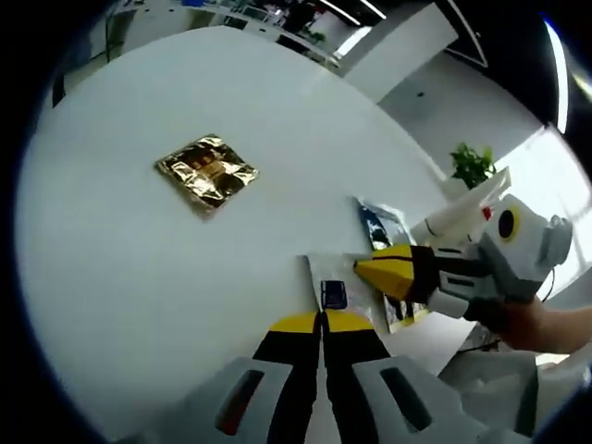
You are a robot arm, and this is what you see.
In terms of distance to the camera, which is greater: the surface at (404, 350) or the surface at (222, 86)? Looks like the surface at (222, 86).
Which is nearer to us in this shot, the surface at (187, 154) or the surface at (437, 375)? The surface at (187, 154).
please estimate depth for the surface at (460, 211) About 22 cm.
which one closer to camera, the surface at (389, 326) or the surface at (232, 289)? The surface at (232, 289), I think.
